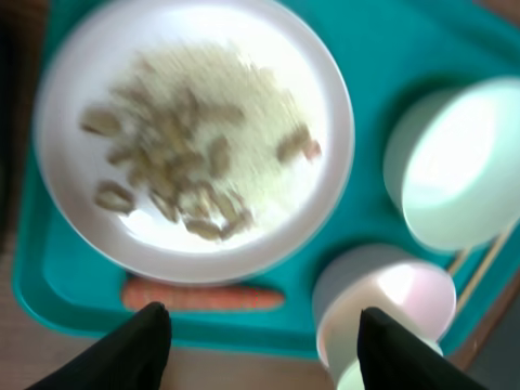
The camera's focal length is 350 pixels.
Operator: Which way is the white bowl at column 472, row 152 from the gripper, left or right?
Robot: right
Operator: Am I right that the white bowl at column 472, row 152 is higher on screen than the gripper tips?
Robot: yes
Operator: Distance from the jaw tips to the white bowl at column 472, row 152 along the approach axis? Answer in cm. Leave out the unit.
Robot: 19.4
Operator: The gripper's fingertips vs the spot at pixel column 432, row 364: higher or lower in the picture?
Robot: higher
